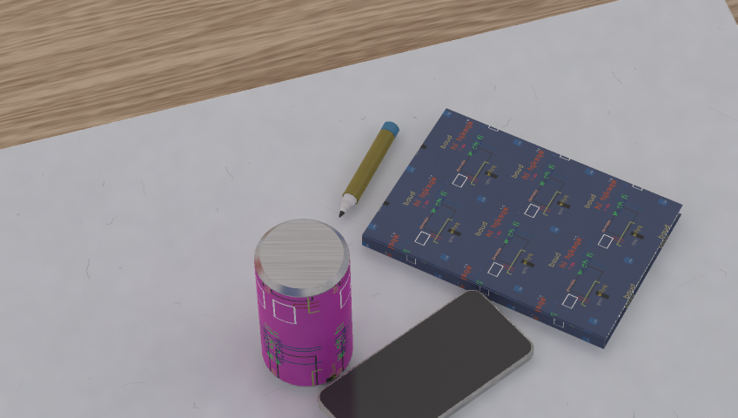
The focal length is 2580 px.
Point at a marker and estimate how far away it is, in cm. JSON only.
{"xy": [369, 165], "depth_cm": 195.5}
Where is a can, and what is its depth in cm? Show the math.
Pixel: (305, 301)
Edge pixels: (257, 304), (351, 301)
Apparent span = √((351 − 257)² + (304 − 301)²) = 94 px
Real span ≈ 6.5 cm
Distance from the camera = focal length × real span / apparent span = 2580 × 6.5 / 94 = 178.4 cm
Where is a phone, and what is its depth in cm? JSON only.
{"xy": [432, 365], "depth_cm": 185.3}
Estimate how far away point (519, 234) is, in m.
1.92
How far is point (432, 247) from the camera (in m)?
1.91
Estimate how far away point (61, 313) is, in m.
1.90
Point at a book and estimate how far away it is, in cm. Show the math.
Pixel: (523, 226)
Edge pixels: (403, 173), (644, 277)
Apparent span = √((644 − 403)² + (277 − 173)²) = 262 px
Real span ≈ 20.1 cm
Distance from the camera = focal length × real span / apparent span = 2580 × 20.1 / 262 = 197.9 cm
